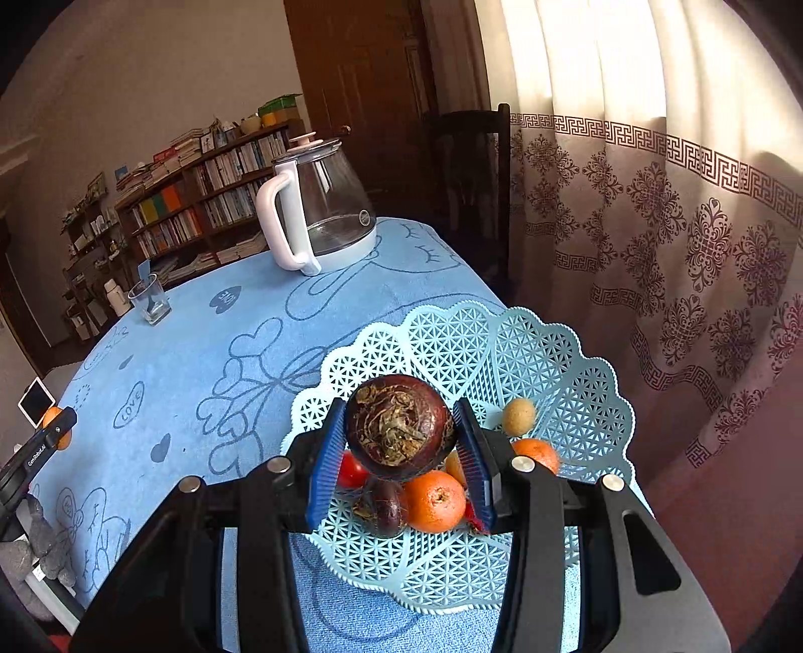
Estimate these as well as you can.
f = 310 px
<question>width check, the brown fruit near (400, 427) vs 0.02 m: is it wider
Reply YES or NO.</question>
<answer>YES</answer>
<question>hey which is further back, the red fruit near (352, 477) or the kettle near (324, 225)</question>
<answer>the kettle</answer>
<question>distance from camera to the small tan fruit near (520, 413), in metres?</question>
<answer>about 0.191 m</answer>
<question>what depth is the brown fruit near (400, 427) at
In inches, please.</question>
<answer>about 3.8 in</answer>
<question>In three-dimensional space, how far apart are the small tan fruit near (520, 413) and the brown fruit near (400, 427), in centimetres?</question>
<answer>about 12.7 cm</answer>
